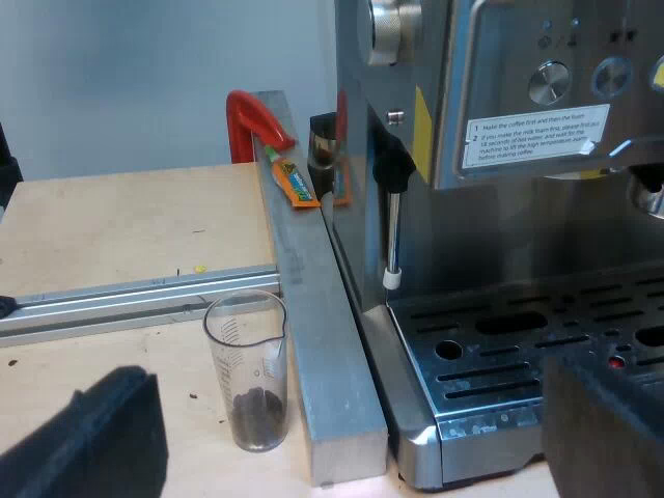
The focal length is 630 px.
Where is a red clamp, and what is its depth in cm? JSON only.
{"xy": [247, 114], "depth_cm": 71.6}
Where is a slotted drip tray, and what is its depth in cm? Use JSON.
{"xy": [478, 344], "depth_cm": 45.2}
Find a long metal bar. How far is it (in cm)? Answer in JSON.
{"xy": [95, 310], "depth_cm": 52.6}
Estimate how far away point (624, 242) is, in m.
0.51
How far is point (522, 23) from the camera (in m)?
0.26
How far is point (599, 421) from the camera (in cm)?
9.7
